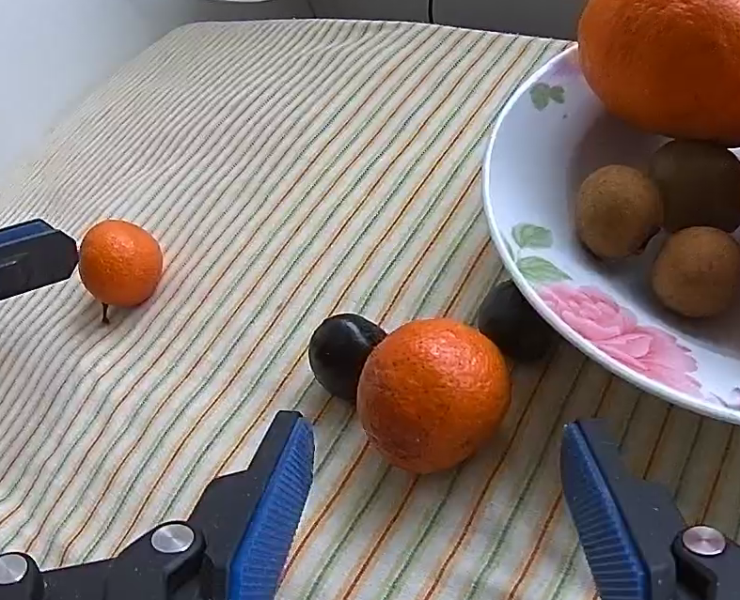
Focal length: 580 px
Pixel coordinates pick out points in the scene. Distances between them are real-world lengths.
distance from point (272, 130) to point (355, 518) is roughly 19.5 cm
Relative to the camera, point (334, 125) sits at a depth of 25.9 cm.
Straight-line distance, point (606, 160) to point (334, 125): 13.0 cm.
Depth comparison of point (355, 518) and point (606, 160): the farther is point (606, 160).
